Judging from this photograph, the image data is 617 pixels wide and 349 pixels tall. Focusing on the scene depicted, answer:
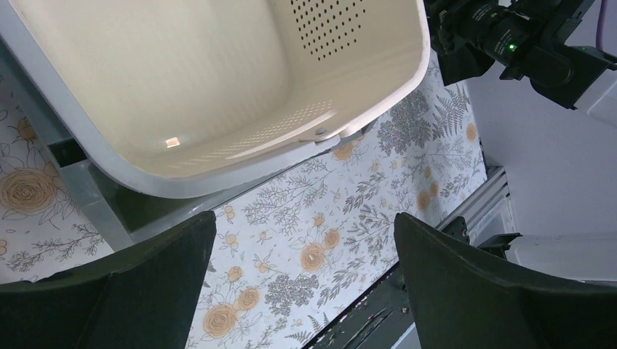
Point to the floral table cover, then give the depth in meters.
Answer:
(305, 241), 0.445 meters

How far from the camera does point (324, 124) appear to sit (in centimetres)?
24.1

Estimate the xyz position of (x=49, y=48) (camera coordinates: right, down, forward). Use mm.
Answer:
(-232, -115, 274)

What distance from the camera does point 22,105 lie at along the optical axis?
5.77 inches

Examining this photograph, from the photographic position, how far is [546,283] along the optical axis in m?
0.065

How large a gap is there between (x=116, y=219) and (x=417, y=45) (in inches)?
10.27

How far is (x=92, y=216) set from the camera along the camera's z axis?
0.174 metres

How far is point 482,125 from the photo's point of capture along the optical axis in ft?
2.476

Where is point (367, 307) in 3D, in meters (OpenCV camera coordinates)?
(0.094, 0.213, 0.514)

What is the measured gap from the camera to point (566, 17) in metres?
0.357

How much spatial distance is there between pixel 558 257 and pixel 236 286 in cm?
43.7

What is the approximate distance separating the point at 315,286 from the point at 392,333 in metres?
0.200

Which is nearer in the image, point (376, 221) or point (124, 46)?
point (124, 46)

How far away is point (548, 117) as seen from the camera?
2.128ft

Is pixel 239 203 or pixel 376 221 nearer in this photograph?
pixel 239 203

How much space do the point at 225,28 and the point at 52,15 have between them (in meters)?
0.165

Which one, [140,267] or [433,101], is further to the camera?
[433,101]

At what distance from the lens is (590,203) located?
66.0cm
